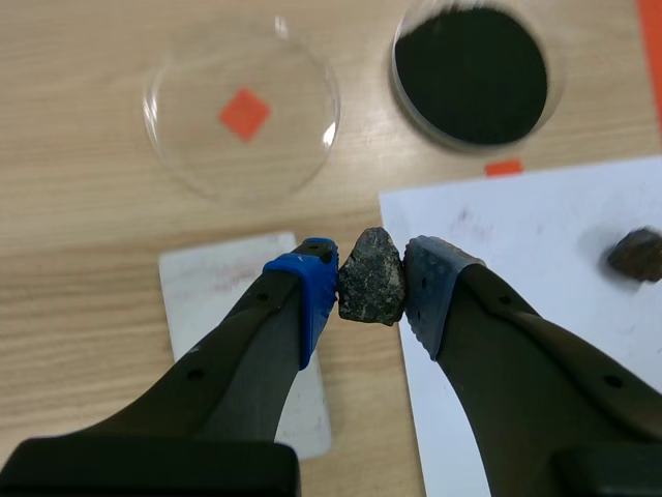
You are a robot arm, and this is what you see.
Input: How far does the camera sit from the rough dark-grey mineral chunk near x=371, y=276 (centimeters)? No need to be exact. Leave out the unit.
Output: 13
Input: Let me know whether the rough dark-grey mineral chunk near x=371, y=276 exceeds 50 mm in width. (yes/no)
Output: no
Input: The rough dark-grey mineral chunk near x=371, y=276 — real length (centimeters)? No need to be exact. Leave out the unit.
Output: 3
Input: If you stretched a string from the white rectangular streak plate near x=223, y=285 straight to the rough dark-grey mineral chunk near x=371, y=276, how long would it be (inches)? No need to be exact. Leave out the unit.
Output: 3
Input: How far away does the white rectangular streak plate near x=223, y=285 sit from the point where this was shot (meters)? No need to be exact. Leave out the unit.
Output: 0.18
